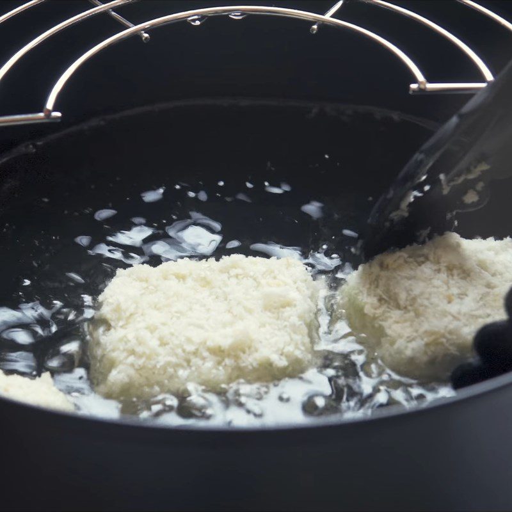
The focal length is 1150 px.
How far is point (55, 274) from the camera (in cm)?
38.4
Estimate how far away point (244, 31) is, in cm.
47.4
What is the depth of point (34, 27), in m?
0.468
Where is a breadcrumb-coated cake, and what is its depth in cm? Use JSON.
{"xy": [203, 326], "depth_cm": 34.9}
